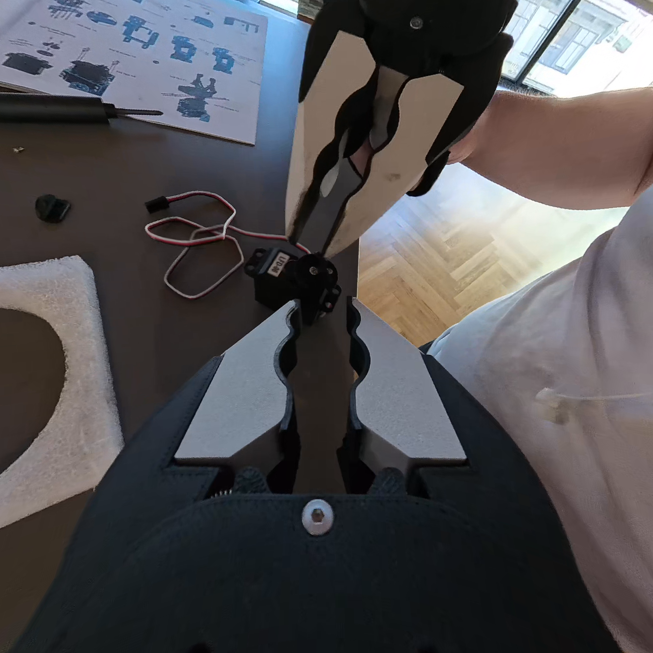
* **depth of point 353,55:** 0.130 metres
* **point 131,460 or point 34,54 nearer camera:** Point 131,460
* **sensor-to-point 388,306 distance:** 1.563 metres
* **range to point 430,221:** 2.013 metres
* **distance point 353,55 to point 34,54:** 0.289 metres
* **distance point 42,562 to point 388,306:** 1.542 metres
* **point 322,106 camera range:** 0.129 metres
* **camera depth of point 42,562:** 0.107 metres
